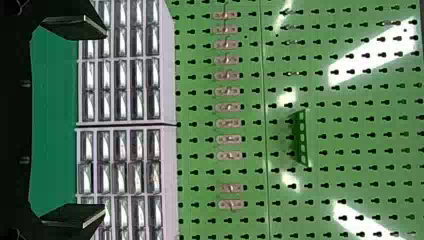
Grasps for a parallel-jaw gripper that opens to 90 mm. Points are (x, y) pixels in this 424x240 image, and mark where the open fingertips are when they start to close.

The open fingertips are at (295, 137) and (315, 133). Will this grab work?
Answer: Yes

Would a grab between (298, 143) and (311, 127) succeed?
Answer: No

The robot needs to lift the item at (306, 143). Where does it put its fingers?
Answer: [[293, 129], [317, 148]]

